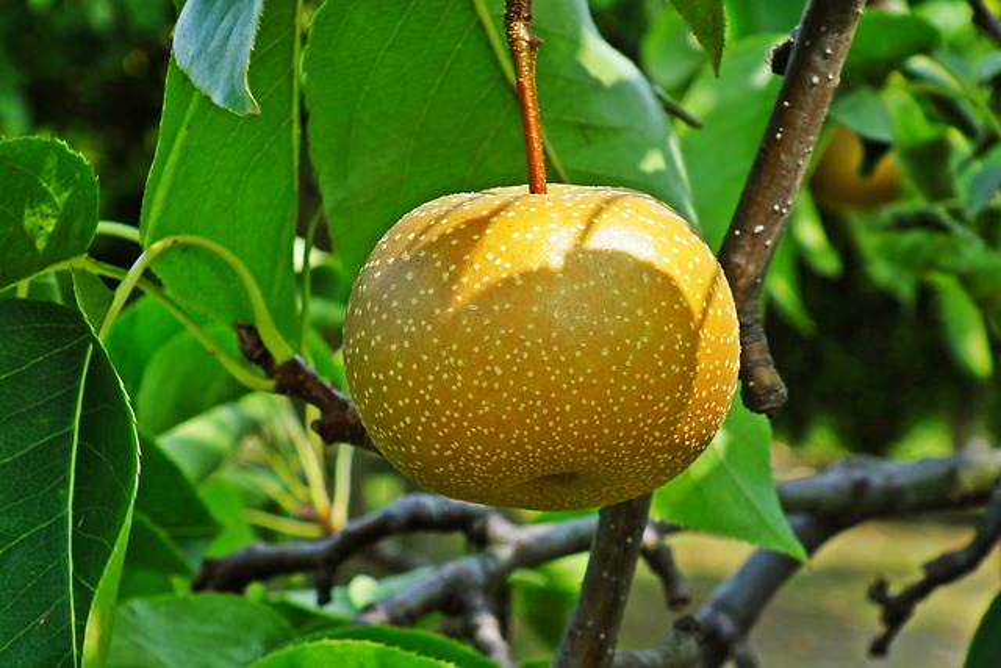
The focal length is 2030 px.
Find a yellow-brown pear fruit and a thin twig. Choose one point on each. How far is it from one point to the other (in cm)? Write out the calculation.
Yellow-brown pear fruit: at (541, 344), depth ≈ 39.9 cm
Thin twig: at (308, 391), depth ≈ 50.4 cm
Difference in the image plane ≈ 5.7 cm
Depth difference = 50.4 - 39.9 = 10.5 cm
Distance = √(difference in the image plane² + depth difference²) = √(5.7² + 10.5²) = 11.9 cm
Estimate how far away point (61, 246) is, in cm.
46.5
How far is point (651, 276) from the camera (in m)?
0.405
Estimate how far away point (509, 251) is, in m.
0.405
